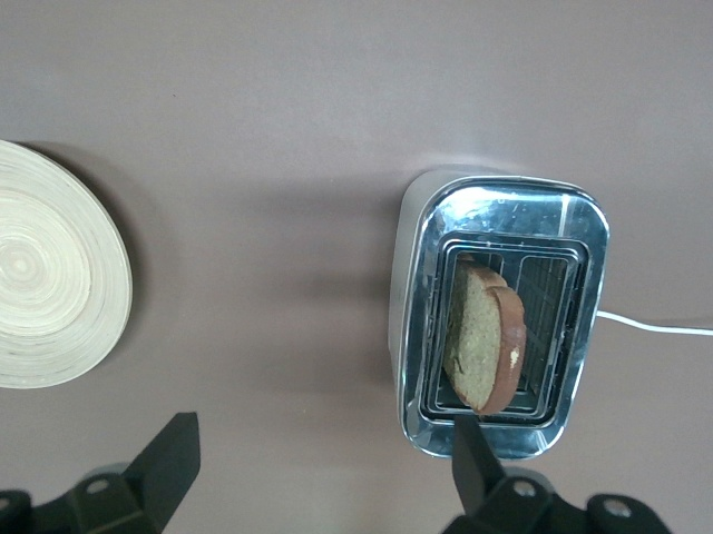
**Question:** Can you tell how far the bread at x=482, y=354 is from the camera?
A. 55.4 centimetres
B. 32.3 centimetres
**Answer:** B. 32.3 centimetres

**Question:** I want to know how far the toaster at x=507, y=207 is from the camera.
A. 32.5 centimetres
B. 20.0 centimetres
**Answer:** A. 32.5 centimetres

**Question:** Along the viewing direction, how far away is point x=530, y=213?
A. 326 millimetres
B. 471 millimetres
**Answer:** A. 326 millimetres

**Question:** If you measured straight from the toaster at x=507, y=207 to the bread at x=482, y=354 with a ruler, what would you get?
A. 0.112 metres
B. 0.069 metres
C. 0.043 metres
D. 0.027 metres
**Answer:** A. 0.112 metres

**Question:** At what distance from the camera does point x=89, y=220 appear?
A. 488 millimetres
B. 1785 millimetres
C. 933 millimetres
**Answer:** A. 488 millimetres

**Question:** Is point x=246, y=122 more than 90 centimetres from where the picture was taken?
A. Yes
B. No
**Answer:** B. No

